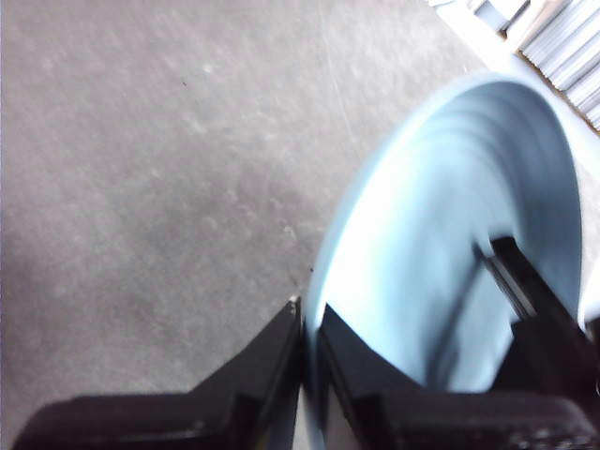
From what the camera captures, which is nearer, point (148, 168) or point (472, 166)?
point (472, 166)

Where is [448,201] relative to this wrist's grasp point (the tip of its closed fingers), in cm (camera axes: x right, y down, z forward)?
(6.1, -3.7, 5.0)

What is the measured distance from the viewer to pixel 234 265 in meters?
0.37

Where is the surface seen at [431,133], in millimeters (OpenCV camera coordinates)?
(49, -36, 167)

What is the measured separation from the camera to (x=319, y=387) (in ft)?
0.35

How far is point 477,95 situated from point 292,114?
0.35m

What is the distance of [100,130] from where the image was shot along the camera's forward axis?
37.9 centimetres

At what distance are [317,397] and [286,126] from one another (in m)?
0.42

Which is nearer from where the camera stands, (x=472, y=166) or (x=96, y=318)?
(x=472, y=166)

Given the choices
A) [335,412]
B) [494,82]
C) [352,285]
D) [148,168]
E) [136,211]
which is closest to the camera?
[335,412]

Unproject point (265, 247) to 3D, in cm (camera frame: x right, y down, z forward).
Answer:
(-3.9, 2.0, 39.7)

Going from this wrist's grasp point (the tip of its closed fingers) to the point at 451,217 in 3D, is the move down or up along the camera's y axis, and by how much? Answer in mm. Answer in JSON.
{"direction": "up", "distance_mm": 31}

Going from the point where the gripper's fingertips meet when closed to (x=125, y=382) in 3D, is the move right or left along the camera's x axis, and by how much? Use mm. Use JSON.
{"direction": "left", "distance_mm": 122}

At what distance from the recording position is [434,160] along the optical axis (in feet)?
0.56

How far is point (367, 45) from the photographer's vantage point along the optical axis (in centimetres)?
66.7

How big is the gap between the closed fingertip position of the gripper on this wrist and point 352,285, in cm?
2.6

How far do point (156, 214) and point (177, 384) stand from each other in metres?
0.14

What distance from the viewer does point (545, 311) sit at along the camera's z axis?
7.28 inches

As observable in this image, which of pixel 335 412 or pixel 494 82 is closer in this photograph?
pixel 335 412

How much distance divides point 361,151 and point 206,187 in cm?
21.8

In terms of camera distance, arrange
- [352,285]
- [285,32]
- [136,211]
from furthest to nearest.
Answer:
[285,32] → [136,211] → [352,285]

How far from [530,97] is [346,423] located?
0.17 metres

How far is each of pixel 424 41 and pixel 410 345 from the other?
719 millimetres

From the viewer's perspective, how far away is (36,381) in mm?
265

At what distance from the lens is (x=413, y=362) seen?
176 millimetres

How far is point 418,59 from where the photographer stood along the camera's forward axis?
0.72 m

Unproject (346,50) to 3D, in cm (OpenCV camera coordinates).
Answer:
(5.8, -26.0, 63.3)
